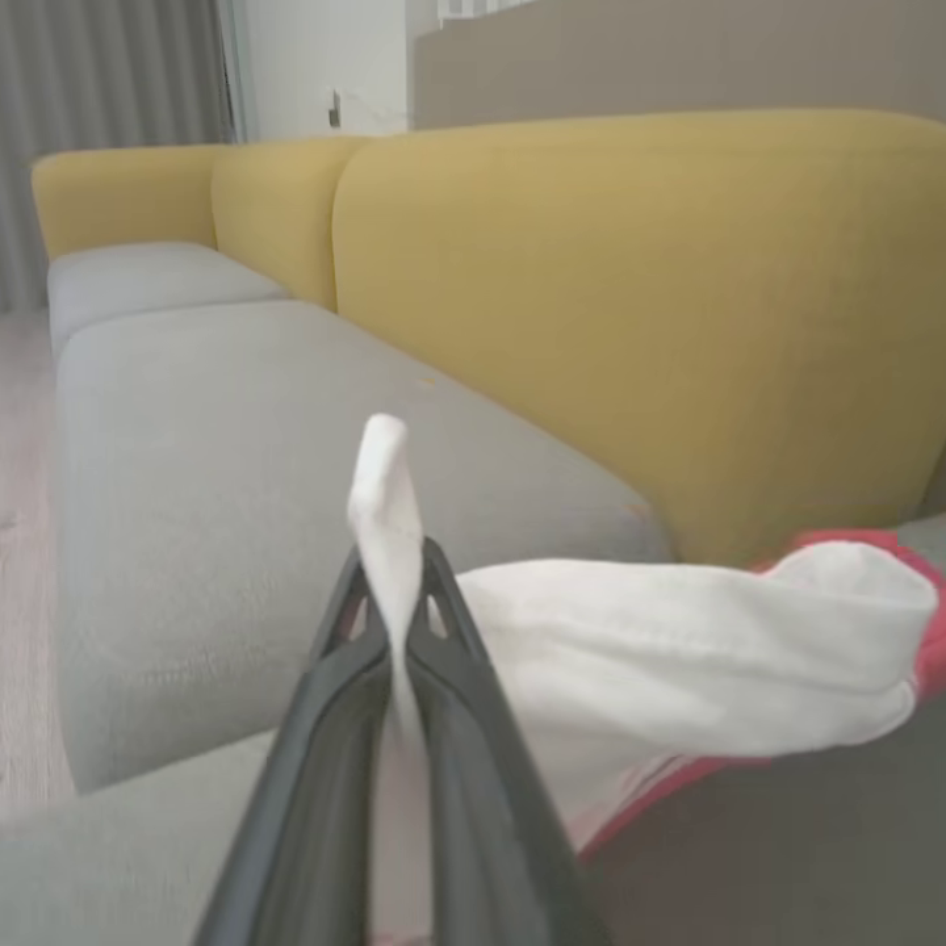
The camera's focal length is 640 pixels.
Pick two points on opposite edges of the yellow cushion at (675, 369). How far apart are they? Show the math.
Actual size ≈ 45.3 cm
Edges: (671, 115), (679, 544)
Size in pixels = √((679 - 671)² + (544 - 115)²) = 429 px
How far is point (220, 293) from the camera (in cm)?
151.1
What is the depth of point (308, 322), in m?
1.213
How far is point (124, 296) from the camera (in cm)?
150.3
